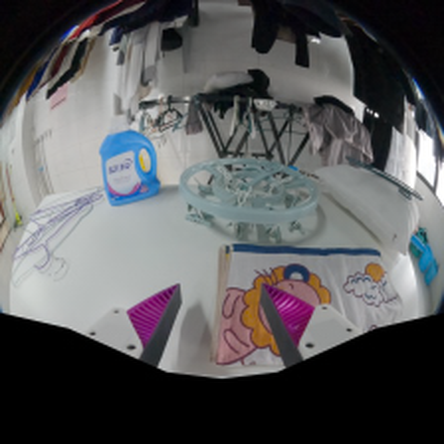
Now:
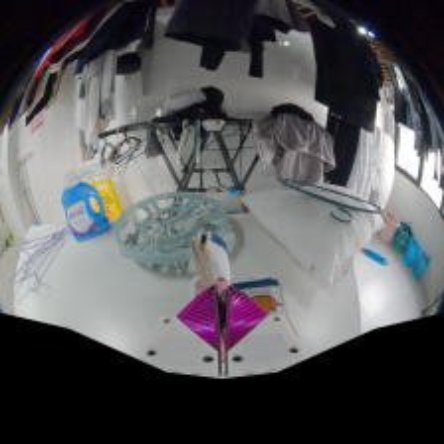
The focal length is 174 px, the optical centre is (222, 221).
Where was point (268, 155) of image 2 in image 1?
[318, 141]
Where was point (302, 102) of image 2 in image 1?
[341, 96]
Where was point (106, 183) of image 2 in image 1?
hidden
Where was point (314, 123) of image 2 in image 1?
[354, 117]
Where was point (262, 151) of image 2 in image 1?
[313, 136]
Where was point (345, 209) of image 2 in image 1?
[404, 190]
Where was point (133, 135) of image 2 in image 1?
[176, 108]
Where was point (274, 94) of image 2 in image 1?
[312, 86]
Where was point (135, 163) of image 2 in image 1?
[169, 142]
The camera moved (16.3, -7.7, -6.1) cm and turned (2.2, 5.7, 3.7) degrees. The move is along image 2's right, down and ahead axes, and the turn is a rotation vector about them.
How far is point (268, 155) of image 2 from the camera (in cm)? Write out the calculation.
In image 1: (318, 141)
Lens distortion: too large to triangulate
Depth by eye ~ 91.5 cm
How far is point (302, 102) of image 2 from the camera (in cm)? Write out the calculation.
In image 1: (341, 96)
Lens distortion: too large to triangulate
Depth by eye ~ 127.6 cm
